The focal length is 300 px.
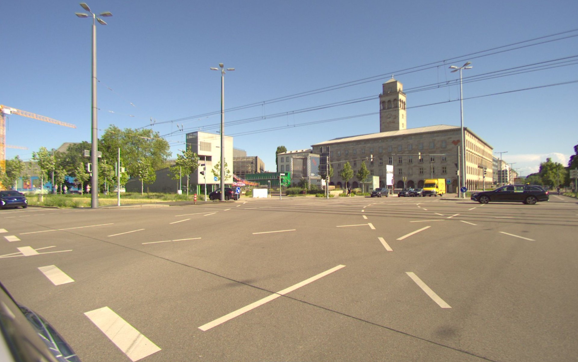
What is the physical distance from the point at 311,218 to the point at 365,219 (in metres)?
2.20

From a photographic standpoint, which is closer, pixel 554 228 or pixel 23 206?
pixel 554 228

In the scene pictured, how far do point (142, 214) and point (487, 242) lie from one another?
15.5 metres

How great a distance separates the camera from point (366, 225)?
33.2 feet

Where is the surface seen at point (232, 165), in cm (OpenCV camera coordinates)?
(-1339, -359, 7061)

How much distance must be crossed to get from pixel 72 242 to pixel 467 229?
11.1 metres

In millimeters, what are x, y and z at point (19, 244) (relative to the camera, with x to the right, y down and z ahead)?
(-6963, 1599, 7675)

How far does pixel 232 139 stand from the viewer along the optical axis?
70755mm

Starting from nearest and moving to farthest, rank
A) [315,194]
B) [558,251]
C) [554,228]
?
[558,251], [554,228], [315,194]

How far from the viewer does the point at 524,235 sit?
798cm

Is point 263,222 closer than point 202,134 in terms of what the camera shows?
Yes

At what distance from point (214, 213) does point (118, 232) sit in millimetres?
6147

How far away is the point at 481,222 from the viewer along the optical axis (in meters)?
10.9

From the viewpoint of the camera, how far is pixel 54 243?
25.7 ft

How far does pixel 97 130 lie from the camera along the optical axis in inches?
893

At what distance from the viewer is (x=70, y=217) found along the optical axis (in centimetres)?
1553

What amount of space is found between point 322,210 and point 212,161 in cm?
5302

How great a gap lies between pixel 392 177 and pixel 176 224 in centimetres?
5985

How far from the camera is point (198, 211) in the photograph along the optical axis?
17388mm

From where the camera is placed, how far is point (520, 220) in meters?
11.3

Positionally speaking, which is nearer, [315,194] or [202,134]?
[315,194]

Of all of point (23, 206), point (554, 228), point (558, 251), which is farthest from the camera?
point (23, 206)

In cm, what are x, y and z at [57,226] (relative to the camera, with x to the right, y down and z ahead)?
(-921, 174, 1187)
